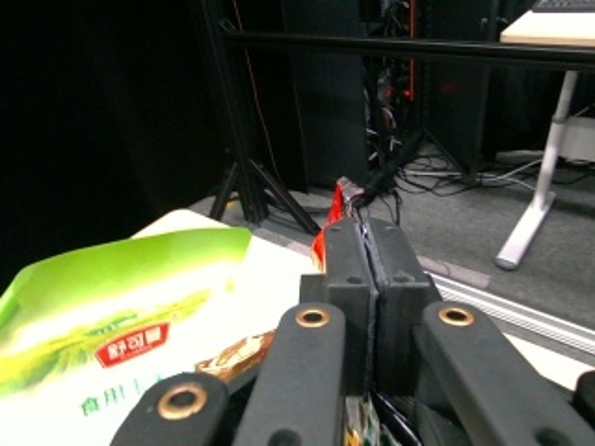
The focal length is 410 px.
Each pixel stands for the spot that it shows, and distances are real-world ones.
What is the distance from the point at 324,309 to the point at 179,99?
1339 mm

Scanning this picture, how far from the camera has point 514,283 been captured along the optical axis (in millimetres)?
1239

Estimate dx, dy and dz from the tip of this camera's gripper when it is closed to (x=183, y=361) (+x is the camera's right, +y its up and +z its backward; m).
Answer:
(-0.086, -0.078, -0.140)

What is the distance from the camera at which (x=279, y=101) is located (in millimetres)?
1515

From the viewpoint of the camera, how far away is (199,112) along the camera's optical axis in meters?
1.367

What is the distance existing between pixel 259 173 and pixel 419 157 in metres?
0.935

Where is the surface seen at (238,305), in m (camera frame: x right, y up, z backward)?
(-0.039, -0.055, -0.274)

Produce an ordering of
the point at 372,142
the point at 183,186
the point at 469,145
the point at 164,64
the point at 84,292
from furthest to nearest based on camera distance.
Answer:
the point at 372,142 > the point at 469,145 > the point at 183,186 > the point at 164,64 > the point at 84,292

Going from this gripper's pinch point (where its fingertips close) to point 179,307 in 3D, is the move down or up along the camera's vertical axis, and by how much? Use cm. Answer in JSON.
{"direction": "down", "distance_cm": 4.4}

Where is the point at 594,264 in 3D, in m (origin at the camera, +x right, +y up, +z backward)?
(0.977, -0.138, -1.256)

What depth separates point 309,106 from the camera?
156.9 cm

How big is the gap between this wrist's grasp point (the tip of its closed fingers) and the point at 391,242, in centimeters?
1.8

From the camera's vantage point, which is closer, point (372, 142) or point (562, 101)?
point (562, 101)

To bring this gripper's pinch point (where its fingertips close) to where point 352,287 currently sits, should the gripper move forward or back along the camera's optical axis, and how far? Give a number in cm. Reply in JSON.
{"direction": "back", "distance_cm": 3.4}

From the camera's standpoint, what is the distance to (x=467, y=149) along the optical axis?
5.060ft

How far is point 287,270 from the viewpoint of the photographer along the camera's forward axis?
0.484 metres

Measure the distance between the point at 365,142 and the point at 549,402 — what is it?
1.577 m

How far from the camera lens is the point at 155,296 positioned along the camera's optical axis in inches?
9.35

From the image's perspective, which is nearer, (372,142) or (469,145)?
(469,145)

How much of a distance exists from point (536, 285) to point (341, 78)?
960mm

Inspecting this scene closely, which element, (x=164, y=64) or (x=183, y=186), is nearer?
(x=164, y=64)

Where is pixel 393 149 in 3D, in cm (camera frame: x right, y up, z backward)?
(43.6, 33.4, -180.9)

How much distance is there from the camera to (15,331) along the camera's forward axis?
193 mm

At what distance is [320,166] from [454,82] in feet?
2.053

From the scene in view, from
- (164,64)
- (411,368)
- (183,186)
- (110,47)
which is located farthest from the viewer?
(183,186)

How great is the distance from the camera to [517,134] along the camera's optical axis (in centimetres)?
178.8

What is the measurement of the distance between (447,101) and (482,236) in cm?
59.1
